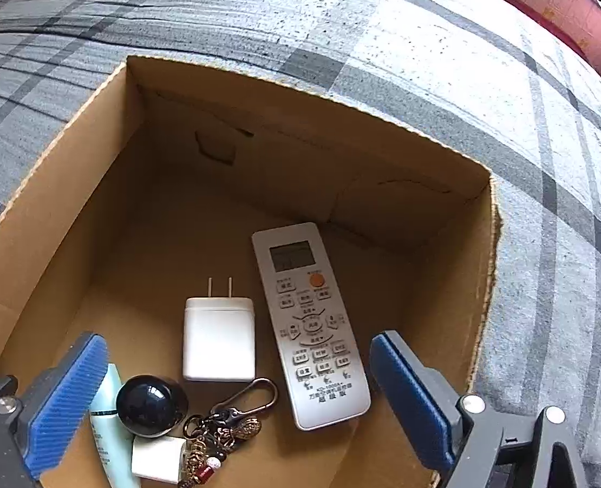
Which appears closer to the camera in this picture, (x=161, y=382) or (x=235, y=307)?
(x=161, y=382)

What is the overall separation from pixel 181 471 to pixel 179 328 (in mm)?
95

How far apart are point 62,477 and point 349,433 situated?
204 millimetres

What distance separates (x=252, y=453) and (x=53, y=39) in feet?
1.777

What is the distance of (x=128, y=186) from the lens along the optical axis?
0.206 m

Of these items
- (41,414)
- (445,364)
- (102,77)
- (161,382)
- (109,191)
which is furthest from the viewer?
(102,77)

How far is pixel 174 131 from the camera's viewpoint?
198 mm

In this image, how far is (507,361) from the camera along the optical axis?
0.751 ft

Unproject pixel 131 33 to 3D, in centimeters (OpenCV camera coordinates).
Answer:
(-20.3, -27.2, 32.2)

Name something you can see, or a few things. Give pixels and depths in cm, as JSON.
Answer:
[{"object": "white remote", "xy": [310, 324], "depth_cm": 19.7}, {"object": "teal bottle", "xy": [110, 438], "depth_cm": 14.7}, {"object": "white plug charger", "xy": [219, 341], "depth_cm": 18.0}, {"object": "keychain", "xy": [232, 427], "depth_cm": 17.7}, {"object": "small white cube", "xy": [158, 460], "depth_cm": 14.7}]

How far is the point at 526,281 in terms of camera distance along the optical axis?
26.0 centimetres

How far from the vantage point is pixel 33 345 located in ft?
0.493

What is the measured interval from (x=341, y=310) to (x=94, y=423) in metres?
0.170

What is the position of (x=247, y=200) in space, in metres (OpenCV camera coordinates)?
(-0.039, -0.032, 0.243)

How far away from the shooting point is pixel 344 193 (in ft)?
0.677

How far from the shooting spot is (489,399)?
0.709 feet

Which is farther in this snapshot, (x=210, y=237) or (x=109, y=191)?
(x=210, y=237)

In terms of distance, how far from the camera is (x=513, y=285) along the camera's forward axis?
25.6cm
